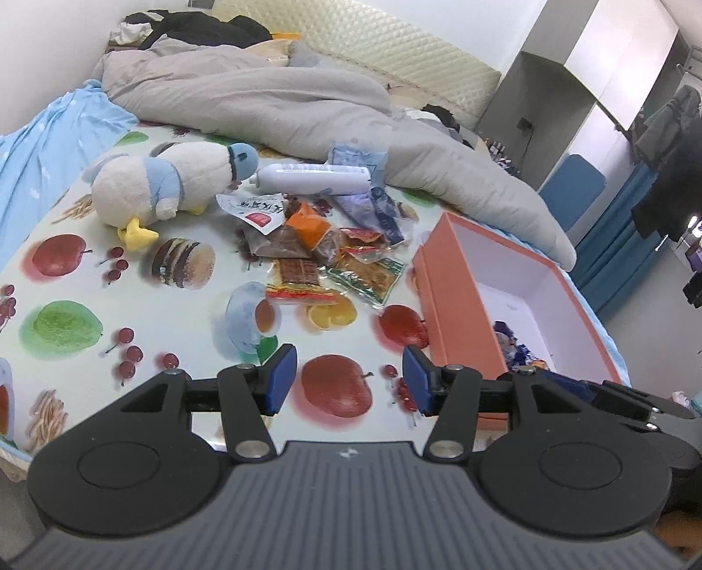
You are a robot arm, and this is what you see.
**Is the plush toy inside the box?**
No, it's outside the box.

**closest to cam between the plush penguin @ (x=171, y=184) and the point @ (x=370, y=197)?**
The plush penguin

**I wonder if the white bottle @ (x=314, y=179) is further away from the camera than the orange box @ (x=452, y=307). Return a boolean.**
True

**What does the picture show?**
A black gripper faces a bed with a food-printed sheet, holding a plush toy, a white cylindrical container, several snack packets, an open pinkish-orange box and a rumpled grey duvet.

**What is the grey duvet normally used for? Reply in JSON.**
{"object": "grey duvet", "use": "keeping warm in bed"}

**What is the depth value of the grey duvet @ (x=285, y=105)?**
27.7 in

